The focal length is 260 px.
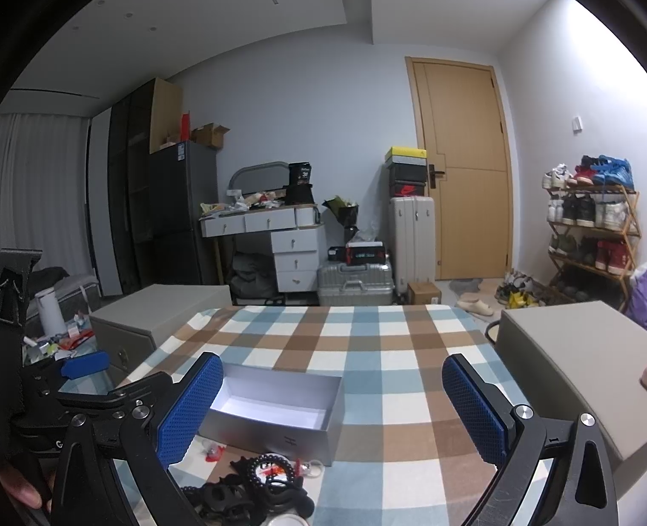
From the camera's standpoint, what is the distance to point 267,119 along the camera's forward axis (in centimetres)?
213.2

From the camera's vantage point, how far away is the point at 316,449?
220 millimetres

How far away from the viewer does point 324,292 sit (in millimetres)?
1636

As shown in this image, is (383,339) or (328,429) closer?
(328,429)

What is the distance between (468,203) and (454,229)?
26.9cm

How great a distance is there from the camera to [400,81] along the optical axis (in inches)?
73.52

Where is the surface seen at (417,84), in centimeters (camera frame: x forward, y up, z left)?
(185.0, 161.4, -81.6)

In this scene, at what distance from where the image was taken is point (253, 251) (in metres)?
2.359

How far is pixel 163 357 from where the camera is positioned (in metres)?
0.464

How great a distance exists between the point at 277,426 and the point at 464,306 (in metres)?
1.626

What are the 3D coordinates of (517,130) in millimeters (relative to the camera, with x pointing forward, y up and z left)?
(1672, 1246, -1734)

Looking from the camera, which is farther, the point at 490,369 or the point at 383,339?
the point at 383,339

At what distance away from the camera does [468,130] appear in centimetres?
186.6

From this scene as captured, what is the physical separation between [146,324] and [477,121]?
2655 mm

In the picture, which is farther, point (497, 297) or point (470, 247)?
point (470, 247)

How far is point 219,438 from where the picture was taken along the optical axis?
254 millimetres

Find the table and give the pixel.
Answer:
[582, 366]

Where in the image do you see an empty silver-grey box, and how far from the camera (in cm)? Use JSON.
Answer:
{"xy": [276, 413], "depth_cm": 31.5}

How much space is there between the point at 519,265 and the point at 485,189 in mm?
784
